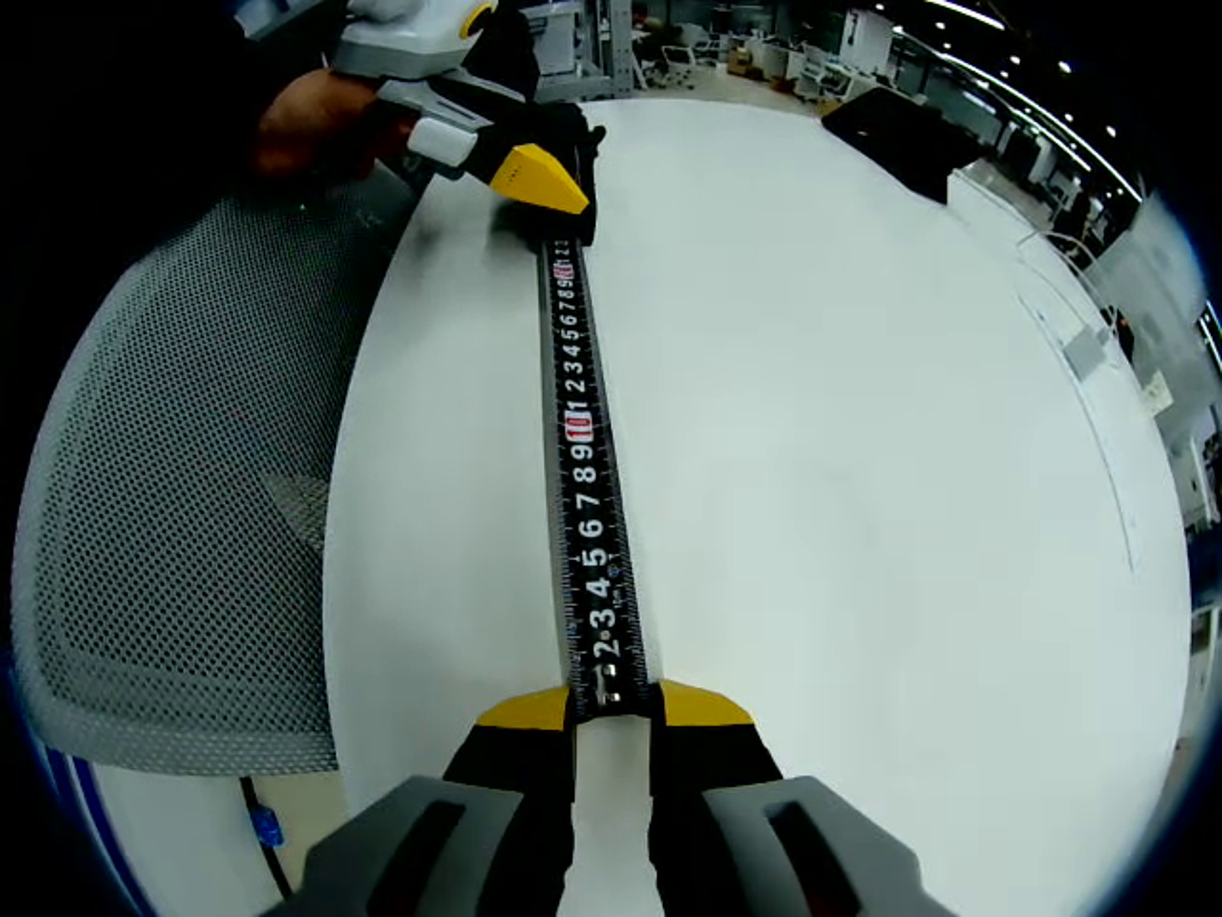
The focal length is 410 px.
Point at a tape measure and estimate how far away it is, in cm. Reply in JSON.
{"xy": [592, 558], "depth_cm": 12.8}
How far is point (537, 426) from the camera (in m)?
0.159
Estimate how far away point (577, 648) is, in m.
0.114
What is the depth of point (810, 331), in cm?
17.2
